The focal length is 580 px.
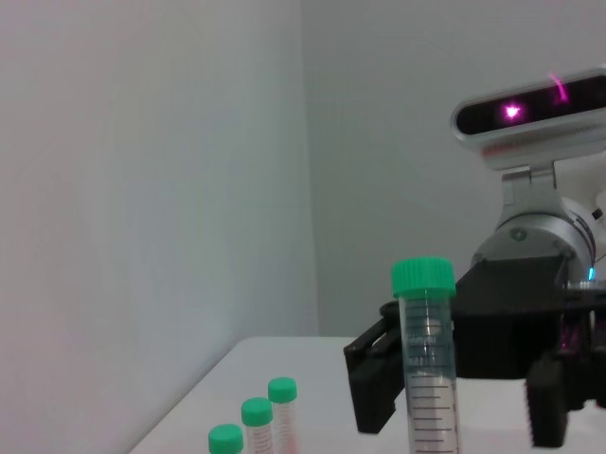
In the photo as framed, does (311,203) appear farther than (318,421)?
Yes

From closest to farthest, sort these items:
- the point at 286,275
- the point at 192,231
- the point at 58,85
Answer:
the point at 58,85, the point at 192,231, the point at 286,275

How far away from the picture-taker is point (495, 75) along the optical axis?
40.17 inches

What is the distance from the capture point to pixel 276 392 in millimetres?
448

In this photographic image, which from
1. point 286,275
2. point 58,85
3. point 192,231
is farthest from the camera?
point 286,275

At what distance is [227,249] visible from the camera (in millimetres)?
785

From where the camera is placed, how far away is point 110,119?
1.806 ft

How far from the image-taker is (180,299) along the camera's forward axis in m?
0.662

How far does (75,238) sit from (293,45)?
0.706m

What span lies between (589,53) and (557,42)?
0.181 feet

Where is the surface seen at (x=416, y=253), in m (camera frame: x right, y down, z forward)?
(0.231, 0.046, 1.116)

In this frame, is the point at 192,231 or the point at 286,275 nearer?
the point at 192,231

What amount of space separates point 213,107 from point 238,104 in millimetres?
84

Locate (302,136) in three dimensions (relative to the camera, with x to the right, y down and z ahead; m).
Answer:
(0.011, -0.182, 1.124)

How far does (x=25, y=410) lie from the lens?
17.32 inches

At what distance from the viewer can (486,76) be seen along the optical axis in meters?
1.025

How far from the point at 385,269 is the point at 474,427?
0.609m

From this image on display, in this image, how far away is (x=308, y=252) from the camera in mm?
1136

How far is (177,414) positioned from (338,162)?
0.652m

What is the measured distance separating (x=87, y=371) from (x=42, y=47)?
275mm

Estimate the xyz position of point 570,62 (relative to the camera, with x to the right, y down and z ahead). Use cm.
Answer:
(46.2, -28.2, 98.3)

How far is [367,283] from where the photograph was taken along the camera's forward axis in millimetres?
1157
